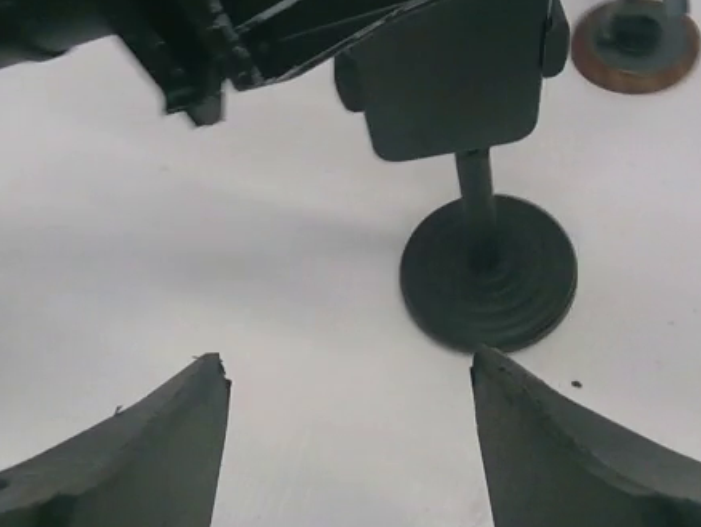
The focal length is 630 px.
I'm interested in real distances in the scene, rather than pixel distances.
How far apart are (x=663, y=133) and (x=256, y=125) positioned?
303 millimetres

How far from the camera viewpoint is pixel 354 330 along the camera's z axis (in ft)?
1.344

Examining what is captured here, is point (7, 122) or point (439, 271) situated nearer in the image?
point (439, 271)

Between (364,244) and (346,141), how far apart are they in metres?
0.092

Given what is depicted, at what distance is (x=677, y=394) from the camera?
0.356m

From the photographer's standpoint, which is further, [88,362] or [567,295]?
[88,362]

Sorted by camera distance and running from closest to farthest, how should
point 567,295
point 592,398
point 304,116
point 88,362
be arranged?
point 592,398 < point 567,295 < point 88,362 < point 304,116

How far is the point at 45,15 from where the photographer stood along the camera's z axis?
17.1cm

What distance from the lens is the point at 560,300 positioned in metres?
0.386

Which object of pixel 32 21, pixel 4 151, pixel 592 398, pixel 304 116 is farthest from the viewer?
pixel 4 151

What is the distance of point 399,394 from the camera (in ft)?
1.261

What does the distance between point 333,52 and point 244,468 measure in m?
0.270

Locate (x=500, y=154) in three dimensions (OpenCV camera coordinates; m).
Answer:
(0.108, -0.078, 0.454)

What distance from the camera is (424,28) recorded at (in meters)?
0.225

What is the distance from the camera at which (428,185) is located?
0.452 meters

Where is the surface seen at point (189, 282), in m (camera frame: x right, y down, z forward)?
(-0.115, 0.014, 0.449)

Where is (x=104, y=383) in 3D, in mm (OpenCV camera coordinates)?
(-167, 82, 423)

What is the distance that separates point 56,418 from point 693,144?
474mm

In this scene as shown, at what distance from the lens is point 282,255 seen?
0.446 metres

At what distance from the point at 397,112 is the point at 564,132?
0.780ft

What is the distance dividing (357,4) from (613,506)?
0.166 metres

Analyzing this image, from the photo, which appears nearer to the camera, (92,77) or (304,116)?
(304,116)

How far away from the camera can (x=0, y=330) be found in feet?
1.502
